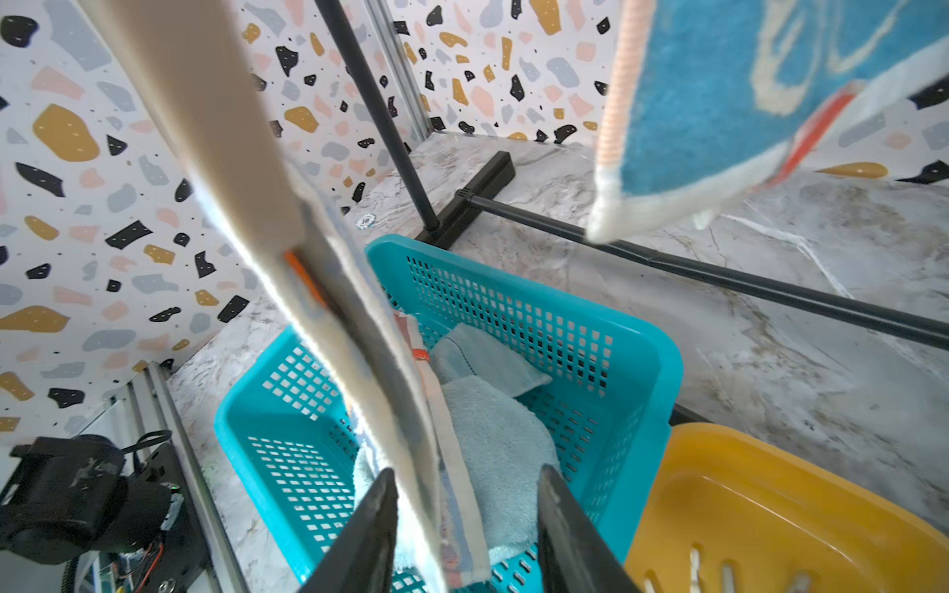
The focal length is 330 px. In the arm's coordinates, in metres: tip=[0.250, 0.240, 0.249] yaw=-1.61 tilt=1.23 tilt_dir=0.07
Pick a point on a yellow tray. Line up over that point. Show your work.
Yellow tray: at (766, 513)
Where the gripper would land: (558, 576)
Offset right in the image ~ 0.153 m
Offset up in the image ~ 0.030 m
Image right, in the arm's axes = (cos(yaw), sin(yaw)) = (cos(-1.61), sin(-1.61)) = (-0.039, -0.999)
Image up, in the arm's axes = (-sin(yaw), cos(yaw)) = (0.999, -0.039)
Move = offset right * image right + offset up * image up = 0.153 * (-0.039, -0.999) + 0.030 * (0.999, -0.039) = (0.024, -0.154) m
Goal = tip + move = (0.250, 0.240) + (0.024, -0.154) = (0.274, 0.086) m
Distance to move = sqrt(0.024**2 + (-0.154)**2) = 0.156 m
Lined up before the move (within 0.02 m)? 0.156 >= 0.02, so no
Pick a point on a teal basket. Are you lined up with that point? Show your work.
Teal basket: at (611, 361)
Where the gripper would land: (558, 576)
Offset right in the image ~ 0.073 m
Offset up in the image ~ 0.125 m
Image right, in the arm's axes = (cos(yaw), sin(yaw)) = (cos(-1.61), sin(-1.61)) = (-0.039, -0.999)
Image up, in the arm's axes = (-sin(yaw), cos(yaw)) = (0.999, -0.039)
Move = offset right * image right + offset up * image up = 0.073 * (-0.039, -0.999) + 0.125 * (0.999, -0.039) = (0.122, -0.078) m
Goal = tip + move = (0.250, 0.240) + (0.122, -0.078) = (0.372, 0.162) m
Distance to move = sqrt(0.122**2 + (-0.078)**2) = 0.145 m
Lined up (within 0.02 m)? 0.145 >= 0.02, so no
